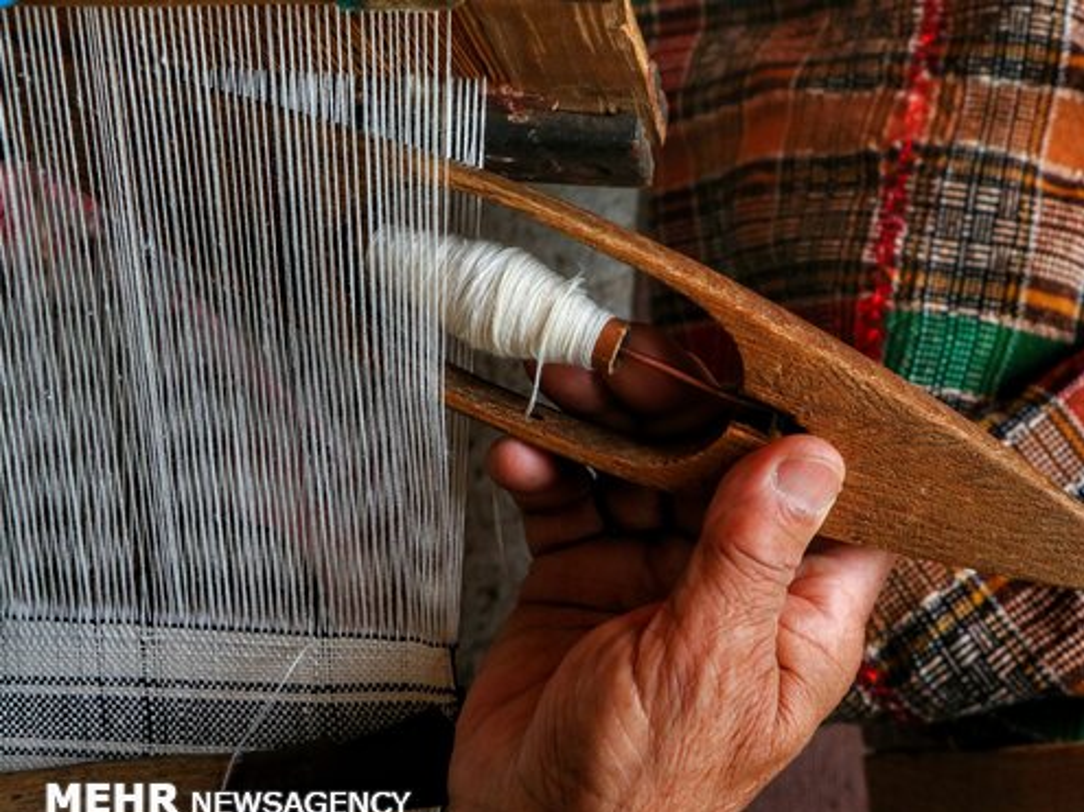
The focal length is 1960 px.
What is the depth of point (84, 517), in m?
0.55
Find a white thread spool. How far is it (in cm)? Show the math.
Pixel: (496, 298)
Opposite edges: (368, 246), (616, 346)
Apparent size = sqrt((616 - 368)^2 + (346 - 246)^2) = 267 px
Actual size ≈ 6.9 cm
Distance from the camera = focal length * actual size / apparent size = 1960 * 6.9 / 267 = 50.7 cm
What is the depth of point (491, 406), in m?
0.53
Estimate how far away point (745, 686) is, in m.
0.51
